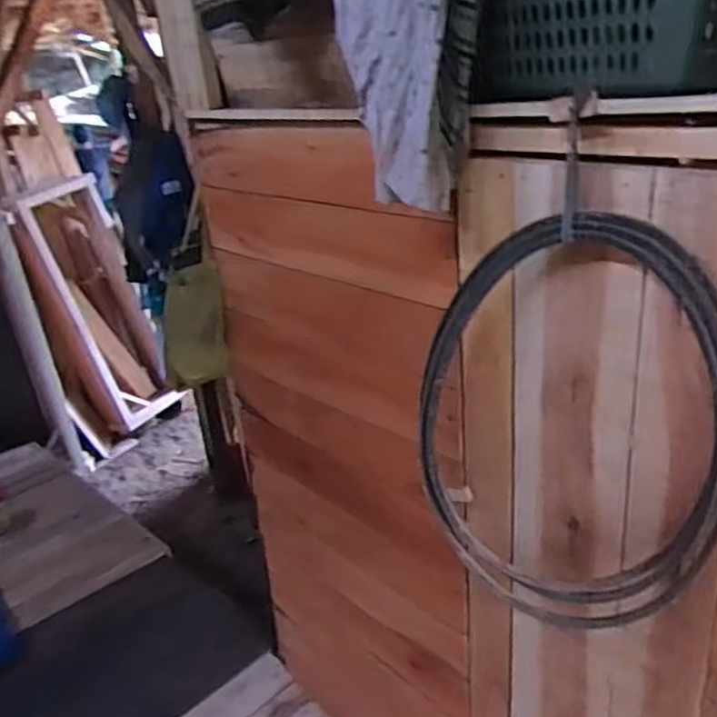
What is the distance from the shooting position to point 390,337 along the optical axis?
1182 millimetres

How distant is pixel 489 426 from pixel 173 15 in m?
0.839

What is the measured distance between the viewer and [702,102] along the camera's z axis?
69.8 cm

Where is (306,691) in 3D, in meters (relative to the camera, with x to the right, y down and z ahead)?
(-0.150, 0.966, 2.010)

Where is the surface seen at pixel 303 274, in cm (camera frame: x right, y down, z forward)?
(-9.9, -15.2, 128.3)

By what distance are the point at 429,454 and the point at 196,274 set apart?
2.229ft

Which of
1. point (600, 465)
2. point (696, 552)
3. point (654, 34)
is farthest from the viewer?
point (600, 465)

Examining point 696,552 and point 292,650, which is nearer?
point 696,552

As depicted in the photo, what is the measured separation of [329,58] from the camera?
3.462 ft

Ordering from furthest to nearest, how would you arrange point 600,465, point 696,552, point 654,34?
point 600,465 → point 696,552 → point 654,34

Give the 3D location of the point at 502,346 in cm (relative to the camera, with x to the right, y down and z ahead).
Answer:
(20.7, -1.6, 99.6)

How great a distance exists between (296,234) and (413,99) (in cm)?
48.2

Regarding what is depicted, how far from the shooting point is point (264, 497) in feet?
5.689

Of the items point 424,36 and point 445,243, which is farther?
point 445,243

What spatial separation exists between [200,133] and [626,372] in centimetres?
84.3

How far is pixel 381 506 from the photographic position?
1322 mm

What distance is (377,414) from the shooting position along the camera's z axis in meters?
1.200

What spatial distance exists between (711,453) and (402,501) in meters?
0.580

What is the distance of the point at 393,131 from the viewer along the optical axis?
81.7 centimetres

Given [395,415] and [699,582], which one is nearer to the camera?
[699,582]

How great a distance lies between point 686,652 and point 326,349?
2.470 ft

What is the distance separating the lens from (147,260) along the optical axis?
2741mm

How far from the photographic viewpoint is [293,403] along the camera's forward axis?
1394 mm
